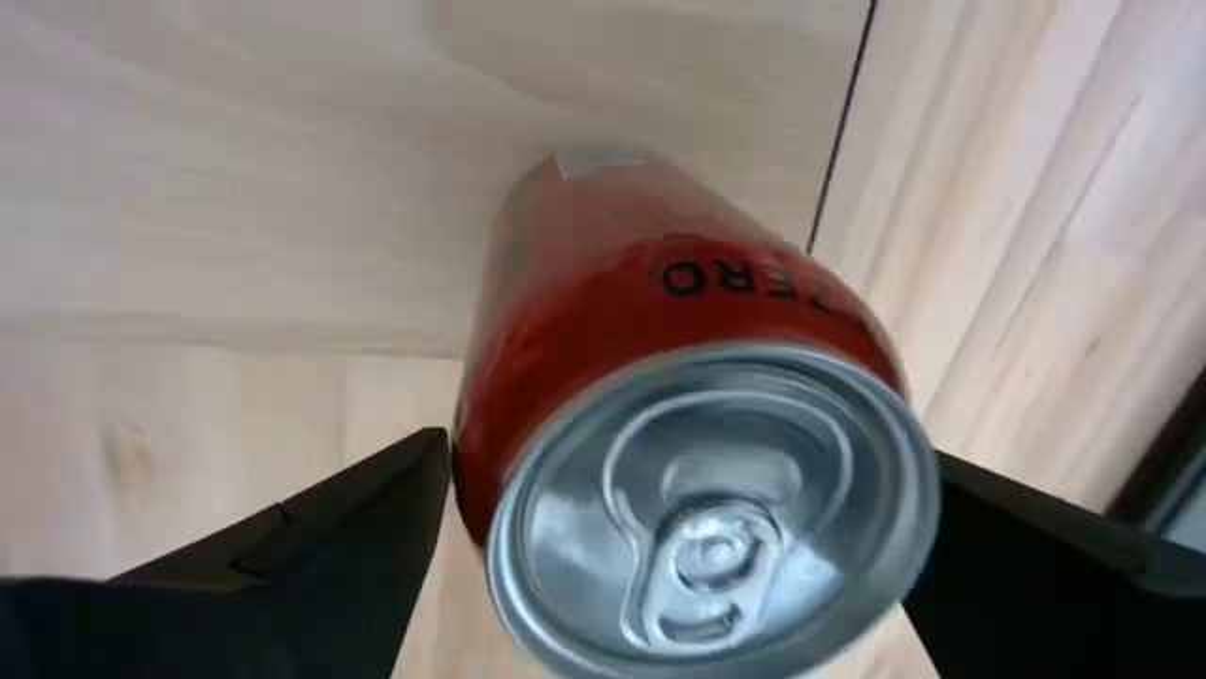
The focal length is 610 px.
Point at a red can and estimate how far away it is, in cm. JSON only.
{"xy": [671, 332], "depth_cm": 7.0}
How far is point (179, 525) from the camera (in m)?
0.262
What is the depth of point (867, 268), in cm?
24.8
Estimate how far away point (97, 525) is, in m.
0.258
